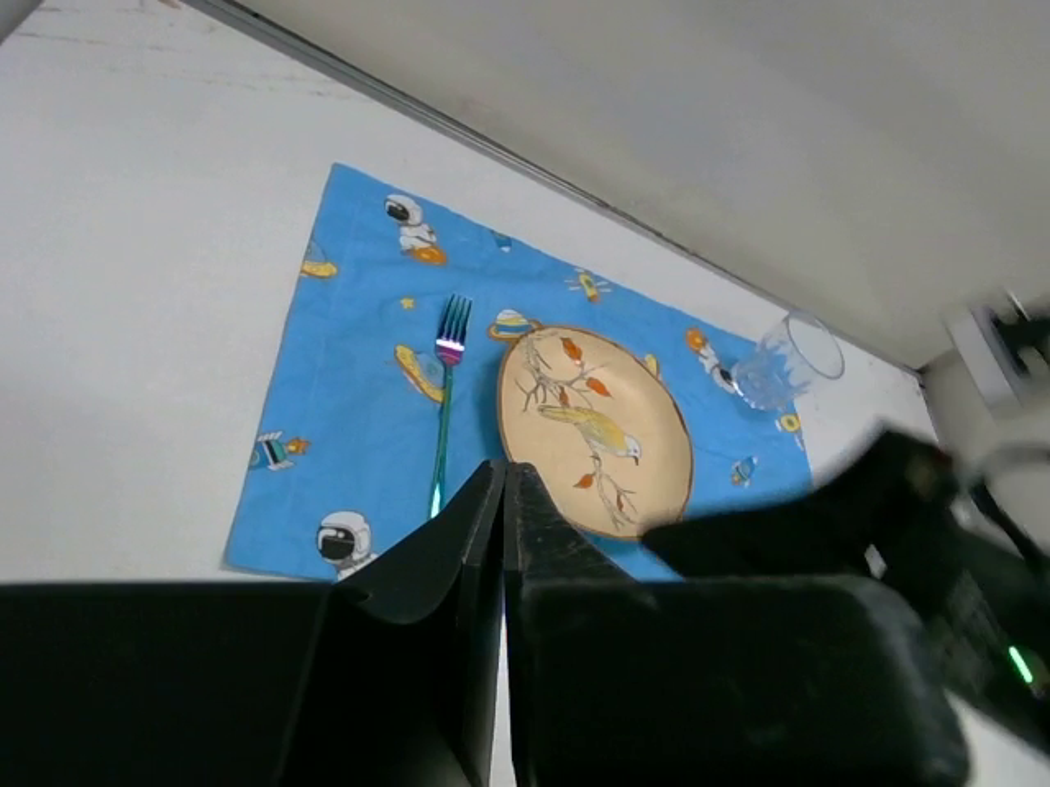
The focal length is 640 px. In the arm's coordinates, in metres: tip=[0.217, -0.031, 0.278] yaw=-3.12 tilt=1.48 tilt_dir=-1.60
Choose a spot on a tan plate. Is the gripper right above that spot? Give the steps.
Tan plate: pixel (584, 413)
Where the gripper would land: (276, 672)
Gap right in the picture ~ 0.210 m
Gap up in the picture ~ 0.228 m
Picture right, in the arm's axes = (cos(yaw), sin(yaw)) = (cos(-3.12), sin(-3.12)) = (-1.000, -0.022)
Picture up, in the arm's axes = (-sin(yaw), cos(yaw)) = (0.022, -1.000)
Move = gap right * picture right + gap up * picture up = 0.210 * (-1.000, -0.022) + 0.228 * (0.022, -1.000) = (-0.205, -0.233) m
New position = tip + move = (0.217, -0.031) + (-0.205, -0.233) = (0.012, -0.264) m
Distance to move = sqrt((-0.205)**2 + (-0.233)**2) = 0.310 m
Lined up (within 0.02 m)? 0.310 >= 0.02, so no
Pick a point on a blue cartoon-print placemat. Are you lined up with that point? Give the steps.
Blue cartoon-print placemat: pixel (340, 466)
Where the gripper would land: (276, 672)
Gap right in the picture ~ 0.015 m
Gap up in the picture ~ 0.130 m
Picture right, in the arm's axes = (cos(yaw), sin(yaw)) = (cos(-3.12), sin(-3.12)) = (-1.000, -0.022)
Picture up, in the arm's axes = (-sin(yaw), cos(yaw)) = (0.022, -1.000)
Move = gap right * picture right + gap up * picture up = 0.015 * (-1.000, -0.022) + 0.130 * (0.022, -1.000) = (-0.012, -0.130) m
New position = tip + move = (0.217, -0.031) + (-0.012, -0.130) = (0.205, -0.161) m
Distance to move = sqrt((-0.012)**2 + (-0.130)**2) = 0.131 m
Lined up (within 0.02 m)? 0.131 >= 0.02, so no
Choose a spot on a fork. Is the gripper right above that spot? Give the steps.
Fork: pixel (450, 345)
Where the gripper would land: (276, 672)
Gap right in the picture ~ 0.084 m
Gap up in the picture ~ 0.254 m
Picture right, in the arm's axes = (cos(yaw), sin(yaw)) = (cos(-3.12), sin(-3.12)) = (-1.000, -0.022)
Picture up, in the arm's axes = (-sin(yaw), cos(yaw)) = (0.022, -1.000)
Move = gap right * picture right + gap up * picture up = 0.084 * (-1.000, -0.022) + 0.254 * (0.022, -1.000) = (-0.078, -0.256) m
New position = tip + move = (0.217, -0.031) + (-0.078, -0.256) = (0.139, -0.287) m
Distance to move = sqrt((-0.078)**2 + (-0.256)**2) = 0.268 m
Lined up (within 0.02 m)? 0.268 >= 0.02, so no
